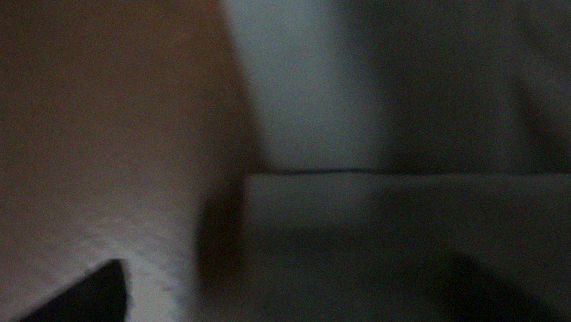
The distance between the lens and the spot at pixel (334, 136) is 5.4 inches.
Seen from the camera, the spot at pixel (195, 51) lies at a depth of 5.4 inches.
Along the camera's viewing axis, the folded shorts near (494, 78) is 5.5 inches out.
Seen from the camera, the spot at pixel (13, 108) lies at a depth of 5.3 inches.
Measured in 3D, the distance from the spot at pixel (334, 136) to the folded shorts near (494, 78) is 2.3 inches.
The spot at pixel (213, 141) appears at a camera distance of 5.4 inches.
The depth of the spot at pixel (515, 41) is 5.5 inches.
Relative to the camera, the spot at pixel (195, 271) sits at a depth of 5.2 inches.
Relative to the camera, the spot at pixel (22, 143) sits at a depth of 5.3 inches.
